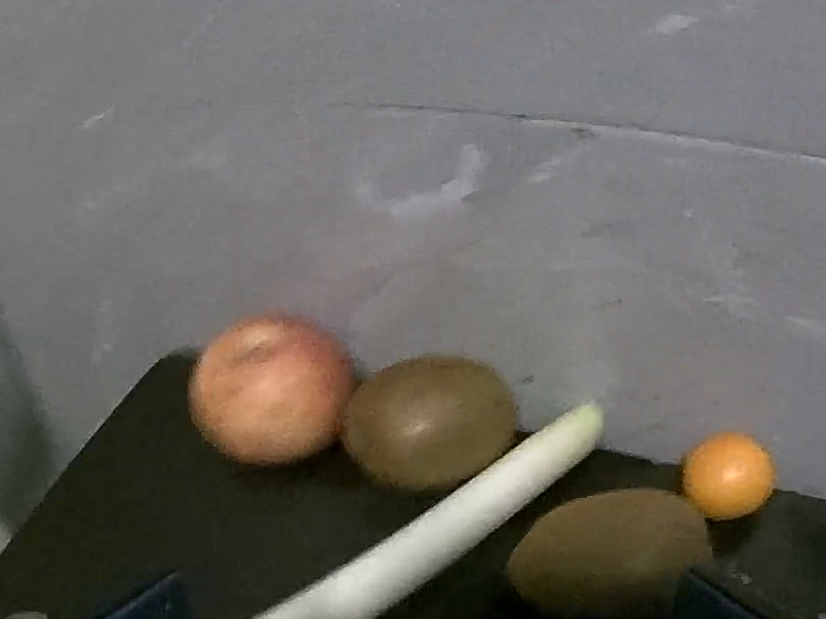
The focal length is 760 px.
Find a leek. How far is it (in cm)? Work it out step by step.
Position in the image: (384, 569)
Endpoints: (363, 552), (396, 605)
Apparent size = sqrt((396 - 363)**2 + (605 - 552)**2) = 62 px
Real size ~ 2.2 cm
Depth = focal length * real size / apparent size = 760 * 2.2 / 62 = 27.0 cm
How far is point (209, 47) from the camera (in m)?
0.241
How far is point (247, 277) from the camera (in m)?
0.329
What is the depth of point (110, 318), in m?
0.411
